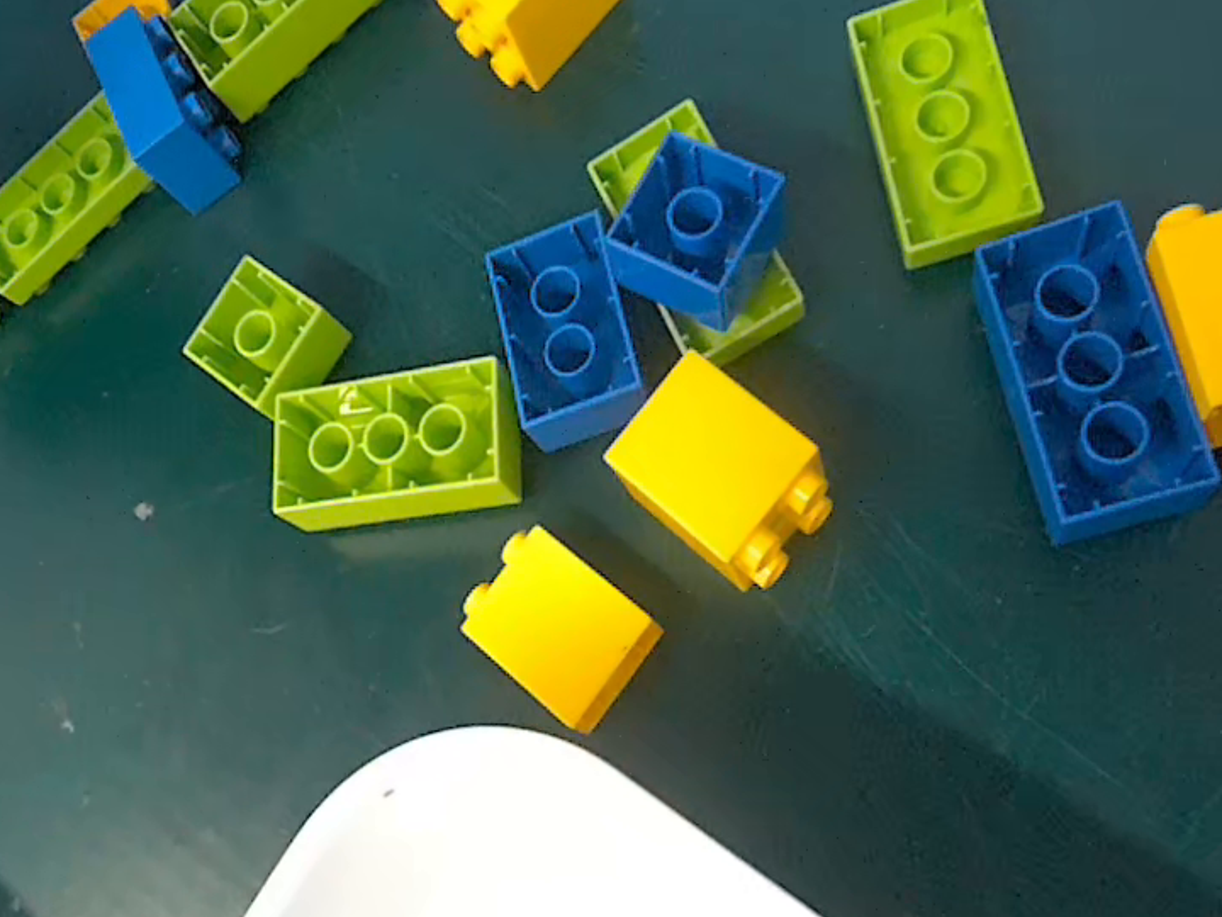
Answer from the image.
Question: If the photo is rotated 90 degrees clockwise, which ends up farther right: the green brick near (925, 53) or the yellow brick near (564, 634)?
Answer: the green brick

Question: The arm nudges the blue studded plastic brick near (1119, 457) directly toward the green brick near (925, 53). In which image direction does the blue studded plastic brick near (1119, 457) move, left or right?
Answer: left

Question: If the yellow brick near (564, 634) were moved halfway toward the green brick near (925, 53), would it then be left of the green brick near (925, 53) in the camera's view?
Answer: yes

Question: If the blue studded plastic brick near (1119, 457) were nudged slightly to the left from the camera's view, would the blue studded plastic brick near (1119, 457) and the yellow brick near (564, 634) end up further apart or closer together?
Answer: closer together

